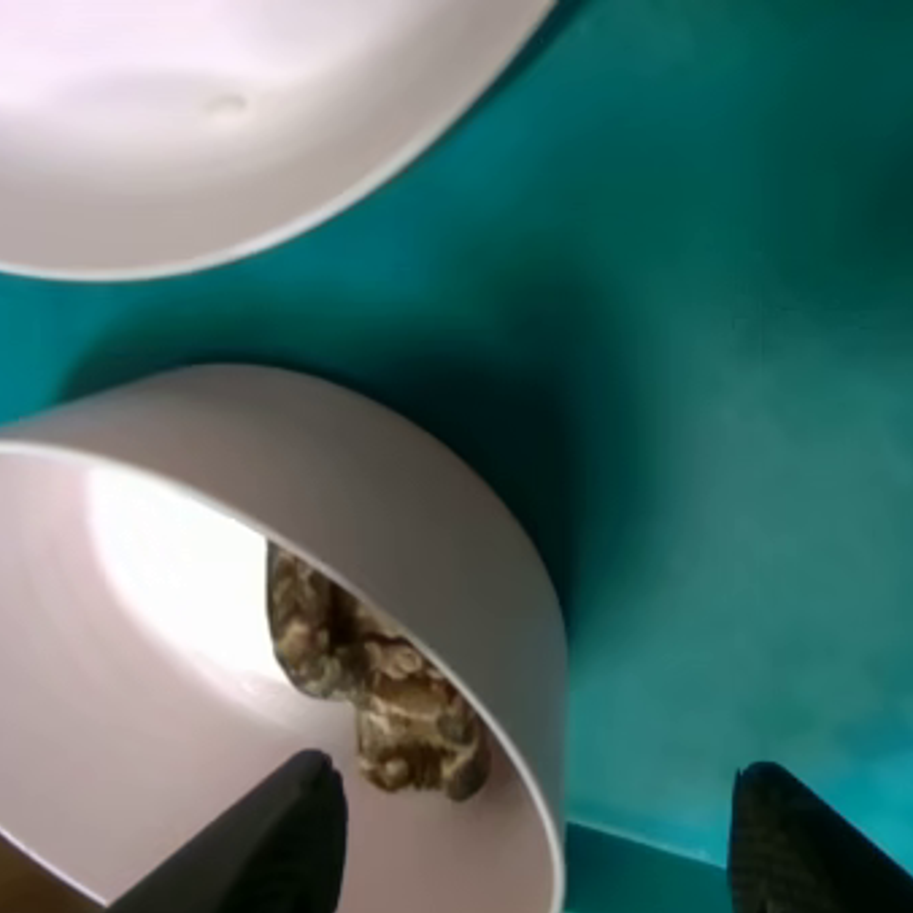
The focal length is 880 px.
Distance from the claw tips to the bowl at (x=47, y=555) is estimated at 111 millimetres.
The forward distance from the fingertips along the tool axis to the white plate at (x=85, y=139) is 59 millimetres.
In the end effector frame, the vertical misalignment between the approach axis and the white plate at (x=85, y=139) is 63 millimetres up.
Relative to the jaws, the side-to-side position of the white plate at (x=85, y=139) is 62 millimetres to the left.
